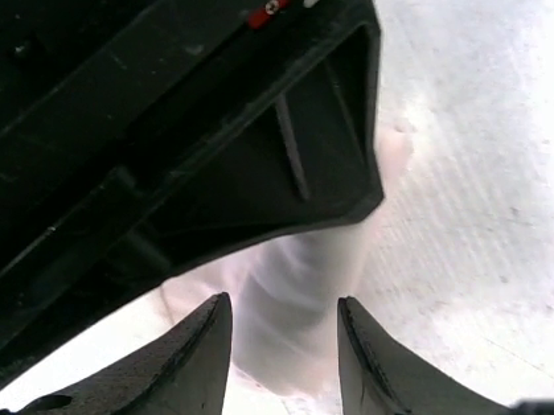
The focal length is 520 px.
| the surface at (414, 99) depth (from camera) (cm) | 17.1 |
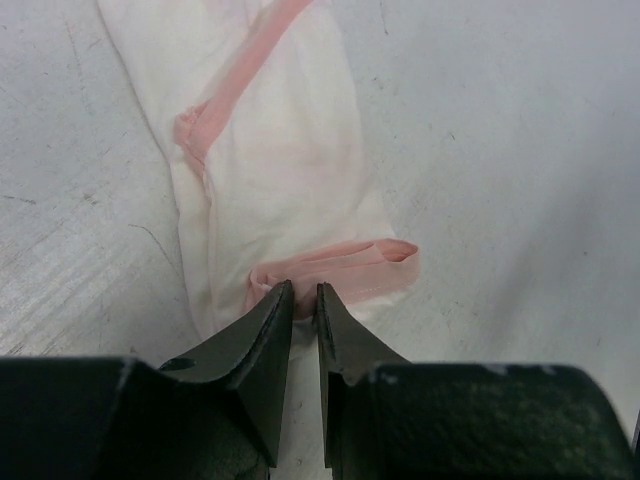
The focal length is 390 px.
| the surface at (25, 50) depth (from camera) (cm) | 13.2 |
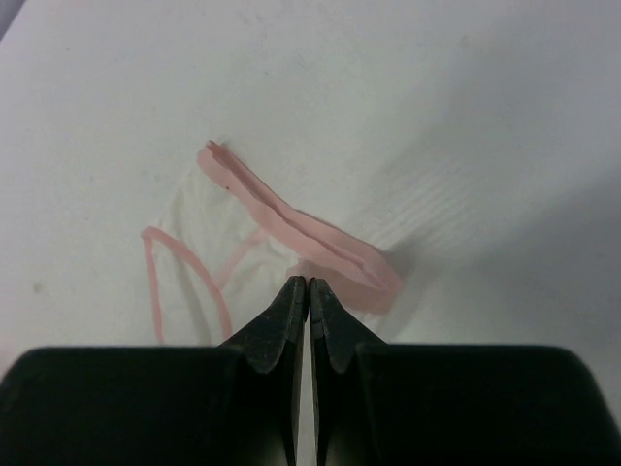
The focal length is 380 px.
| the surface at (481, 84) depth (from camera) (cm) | 21.1 |
